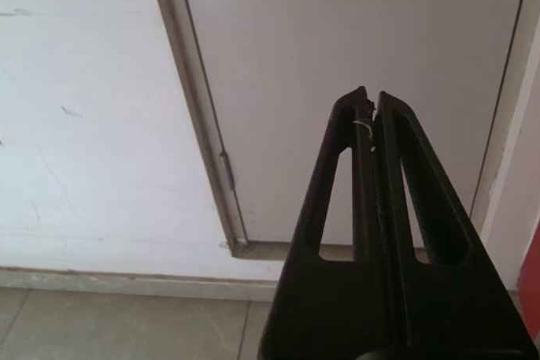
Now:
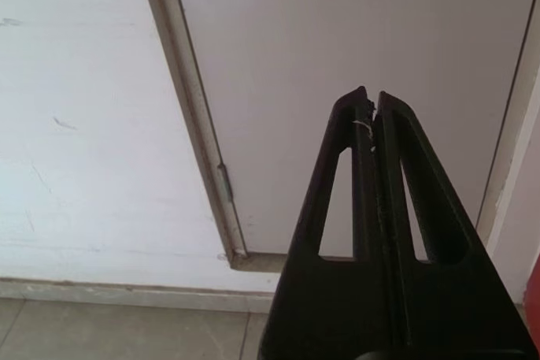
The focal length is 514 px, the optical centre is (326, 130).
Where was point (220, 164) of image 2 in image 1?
[221, 152]
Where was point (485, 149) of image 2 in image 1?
[478, 136]
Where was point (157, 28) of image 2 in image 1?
[163, 18]
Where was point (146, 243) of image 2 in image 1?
[149, 231]
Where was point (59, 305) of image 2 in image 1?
[63, 294]
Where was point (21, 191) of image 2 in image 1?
[28, 179]
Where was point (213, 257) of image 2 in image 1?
[215, 246]
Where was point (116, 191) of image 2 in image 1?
[121, 179]
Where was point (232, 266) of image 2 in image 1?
[233, 254]
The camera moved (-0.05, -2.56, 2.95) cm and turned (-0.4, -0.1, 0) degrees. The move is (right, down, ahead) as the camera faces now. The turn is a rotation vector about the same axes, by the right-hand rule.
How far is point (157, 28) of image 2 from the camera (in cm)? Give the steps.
Match in image 1: (163, 18)
Lens distortion: small
Without the rotation = (163, 18) rotated by (0.4, 0.1, 0) degrees = (164, 14)
Parallax in y = 14 - 28 = -14 px
Pixels from centre = 14 - 130 = -116 px
Depth = (focal length * move down - pixels from centre * move ahead) / parallax = (514 * (-2.56) - (-116) * 2.95) / (-14) = (-1315.84 - (-342.2)) / (-14) = -973.64 / (-14) = 69.5 cm
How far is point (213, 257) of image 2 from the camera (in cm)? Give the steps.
Match in image 1: (215, 246)
Lens distortion: small
Without the rotation = (215, 246) rotated by (0.4, 0.1, 0) degrees = (216, 242)
Parallax in y = 242 - 257 = -15 px
Pixels from centre = 242 - 130 = 112 px
Depth = (focal length * move down - pixels from centre * move ahead) / parallax = (514 * (-2.56) - 112 * 2.95) / (-15) = (-1315.84 - 330.4) / (-15) = -1646.24 / (-15) = 109.7 cm
